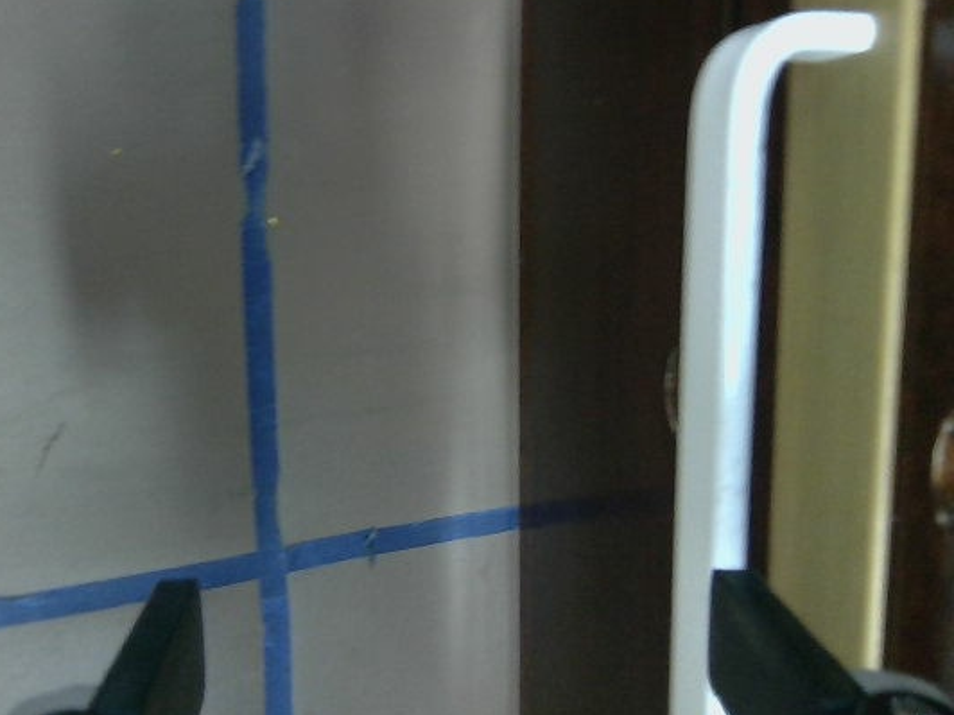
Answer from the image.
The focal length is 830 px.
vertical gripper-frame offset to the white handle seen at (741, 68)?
10.3 centimeters up
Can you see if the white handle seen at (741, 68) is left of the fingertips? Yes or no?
No
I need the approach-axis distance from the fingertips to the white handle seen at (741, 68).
About 2.5 centimeters
